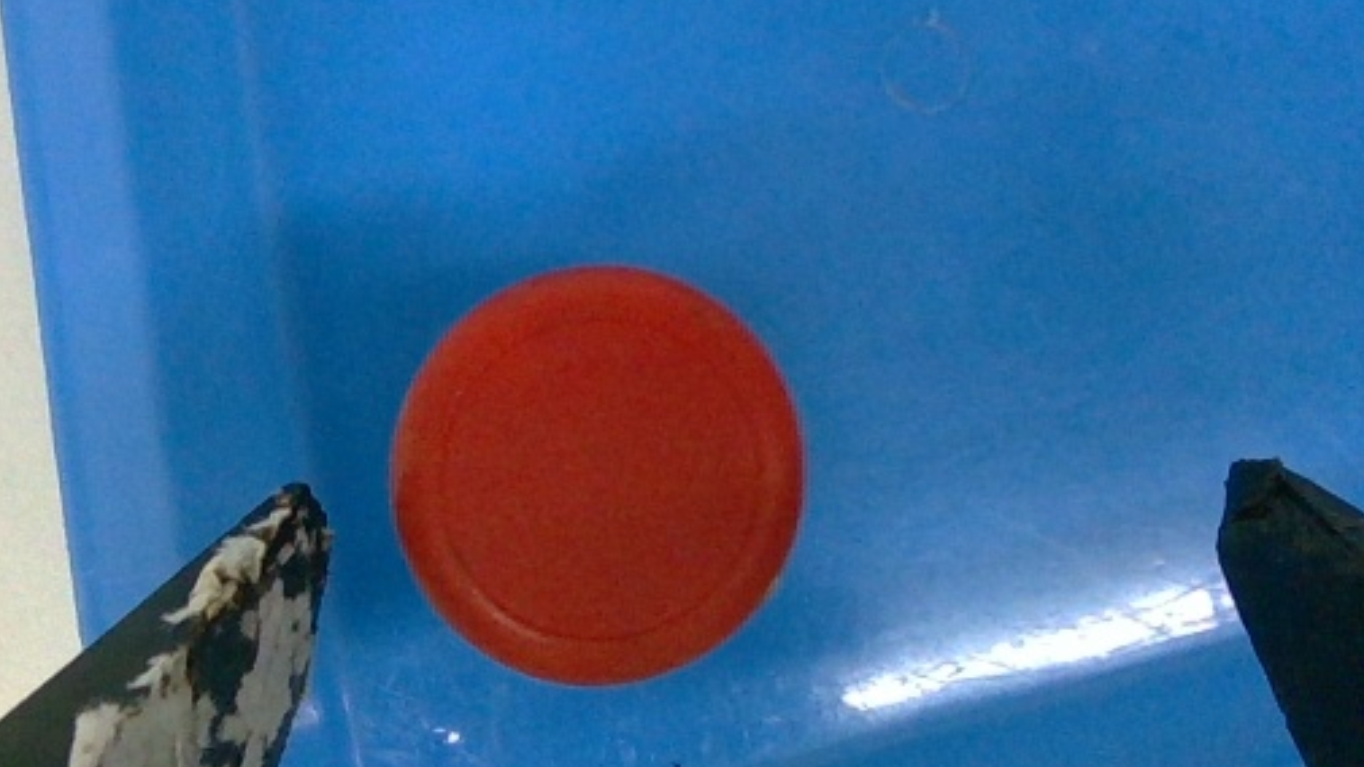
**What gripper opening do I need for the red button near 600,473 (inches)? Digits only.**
1.4

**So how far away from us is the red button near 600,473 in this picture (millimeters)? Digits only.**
97

